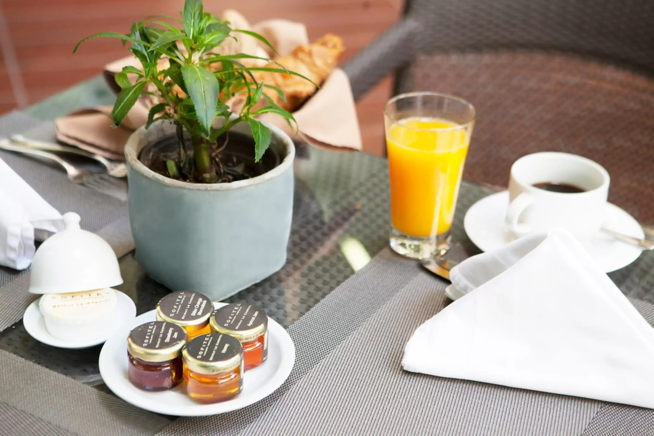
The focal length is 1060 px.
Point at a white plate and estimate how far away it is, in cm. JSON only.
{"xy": [176, 395], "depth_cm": 74.5}
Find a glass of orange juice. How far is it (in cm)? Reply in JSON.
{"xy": [426, 168], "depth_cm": 89.7}
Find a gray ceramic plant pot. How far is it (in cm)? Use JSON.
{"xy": [210, 221], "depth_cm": 81.5}
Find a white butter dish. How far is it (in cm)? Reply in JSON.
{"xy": [80, 340], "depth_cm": 78.8}
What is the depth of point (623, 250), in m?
0.909
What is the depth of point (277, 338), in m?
0.797
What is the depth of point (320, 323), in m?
0.839
